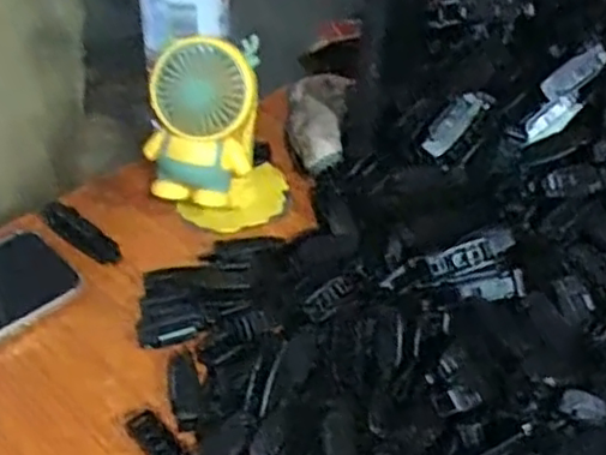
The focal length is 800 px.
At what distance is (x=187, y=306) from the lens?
1.671ft

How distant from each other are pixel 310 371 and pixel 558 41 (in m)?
0.268

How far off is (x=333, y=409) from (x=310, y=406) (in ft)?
0.046

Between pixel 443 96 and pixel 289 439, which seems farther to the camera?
pixel 443 96

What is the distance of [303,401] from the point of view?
0.447 m

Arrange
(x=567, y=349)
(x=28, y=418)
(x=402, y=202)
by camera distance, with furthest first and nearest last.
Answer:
(x=402, y=202)
(x=28, y=418)
(x=567, y=349)

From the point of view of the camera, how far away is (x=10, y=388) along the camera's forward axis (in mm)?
481

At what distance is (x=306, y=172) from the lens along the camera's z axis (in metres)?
0.626

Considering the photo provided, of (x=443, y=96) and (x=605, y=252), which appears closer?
(x=605, y=252)

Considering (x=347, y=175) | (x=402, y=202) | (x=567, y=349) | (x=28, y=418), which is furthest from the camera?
(x=347, y=175)

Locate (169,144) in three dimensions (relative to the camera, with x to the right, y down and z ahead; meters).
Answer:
(-0.087, -0.054, 0.516)

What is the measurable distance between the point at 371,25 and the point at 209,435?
306 millimetres

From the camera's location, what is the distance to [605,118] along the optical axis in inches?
19.14

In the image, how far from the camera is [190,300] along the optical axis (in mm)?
511

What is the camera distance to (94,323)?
1.705 ft

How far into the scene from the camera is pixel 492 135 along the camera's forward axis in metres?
0.508

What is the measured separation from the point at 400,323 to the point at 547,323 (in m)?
0.084

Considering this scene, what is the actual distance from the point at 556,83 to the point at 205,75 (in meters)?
0.221

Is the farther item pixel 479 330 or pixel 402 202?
pixel 402 202

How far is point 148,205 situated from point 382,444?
288 millimetres

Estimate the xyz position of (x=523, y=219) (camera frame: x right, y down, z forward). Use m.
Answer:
(0.125, -0.005, 0.456)

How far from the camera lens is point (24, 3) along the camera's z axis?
861 millimetres

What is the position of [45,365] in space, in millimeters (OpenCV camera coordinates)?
(-162, 87, 494)
